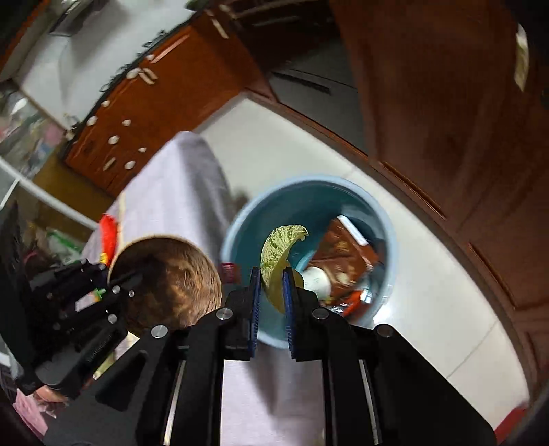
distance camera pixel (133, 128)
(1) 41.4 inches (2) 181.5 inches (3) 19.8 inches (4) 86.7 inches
(1)
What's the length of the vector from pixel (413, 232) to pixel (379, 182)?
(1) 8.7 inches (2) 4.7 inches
(1)
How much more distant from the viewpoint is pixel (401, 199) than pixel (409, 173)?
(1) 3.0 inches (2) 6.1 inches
(2)
